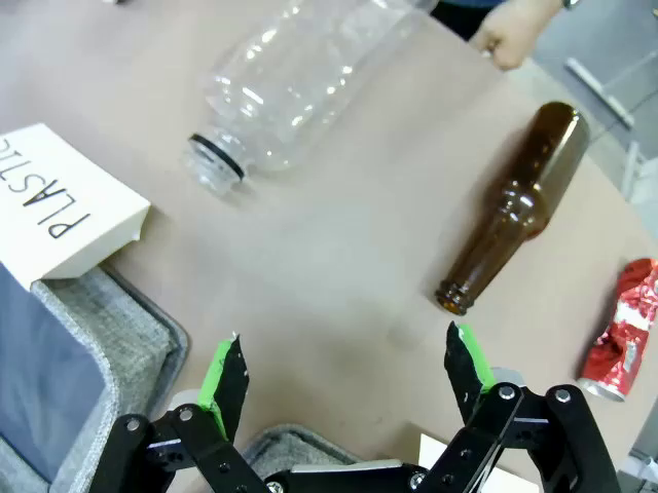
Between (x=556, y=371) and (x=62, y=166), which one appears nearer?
(x=62, y=166)

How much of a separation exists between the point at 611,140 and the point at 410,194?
1721mm

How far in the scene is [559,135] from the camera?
23.4 centimetres

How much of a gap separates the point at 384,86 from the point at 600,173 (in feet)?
0.759

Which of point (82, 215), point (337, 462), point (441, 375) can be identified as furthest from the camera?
point (441, 375)

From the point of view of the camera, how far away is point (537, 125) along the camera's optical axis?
24.8 cm

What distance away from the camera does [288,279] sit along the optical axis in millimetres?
251

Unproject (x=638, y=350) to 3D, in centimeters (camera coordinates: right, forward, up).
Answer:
(26.6, 23.6, -8.3)

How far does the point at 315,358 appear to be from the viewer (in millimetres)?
248

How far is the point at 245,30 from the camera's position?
10.42 inches

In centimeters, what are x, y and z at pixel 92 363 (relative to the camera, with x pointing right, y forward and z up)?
(-16.8, 22.2, -7.7)

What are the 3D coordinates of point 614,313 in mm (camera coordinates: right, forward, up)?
(249, 259, -52)

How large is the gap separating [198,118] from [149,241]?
0.318 feet

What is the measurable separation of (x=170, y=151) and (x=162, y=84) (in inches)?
2.36

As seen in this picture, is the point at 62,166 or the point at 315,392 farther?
the point at 315,392

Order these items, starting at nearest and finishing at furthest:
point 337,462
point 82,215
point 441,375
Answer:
point 82,215 < point 337,462 < point 441,375

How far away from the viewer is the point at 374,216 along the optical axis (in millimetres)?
262

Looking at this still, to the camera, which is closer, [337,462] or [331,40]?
[337,462]

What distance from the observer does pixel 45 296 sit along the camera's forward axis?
0.450ft

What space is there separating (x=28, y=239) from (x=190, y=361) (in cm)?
13.5

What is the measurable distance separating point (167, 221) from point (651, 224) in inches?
64.99

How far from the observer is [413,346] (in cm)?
25.6

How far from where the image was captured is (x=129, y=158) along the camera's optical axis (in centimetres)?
24.5
